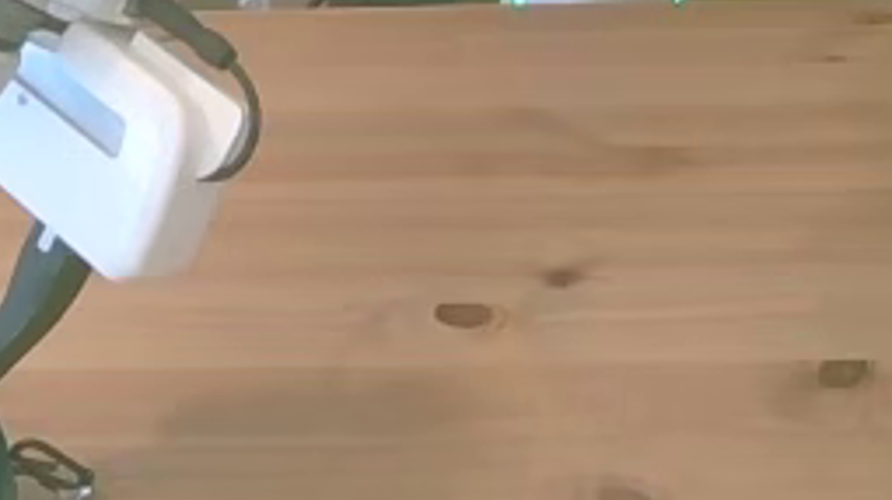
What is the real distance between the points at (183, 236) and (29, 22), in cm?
9.6
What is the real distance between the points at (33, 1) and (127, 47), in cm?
4.0
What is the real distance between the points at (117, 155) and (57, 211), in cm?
3.4
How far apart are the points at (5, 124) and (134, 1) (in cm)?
7.1
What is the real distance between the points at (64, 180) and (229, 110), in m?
0.069
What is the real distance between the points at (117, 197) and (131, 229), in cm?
1.3
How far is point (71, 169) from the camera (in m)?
0.498
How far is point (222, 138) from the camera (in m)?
0.484
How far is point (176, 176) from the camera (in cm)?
48.1
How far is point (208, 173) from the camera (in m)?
0.496
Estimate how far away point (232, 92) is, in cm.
48.3
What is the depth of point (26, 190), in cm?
50.9
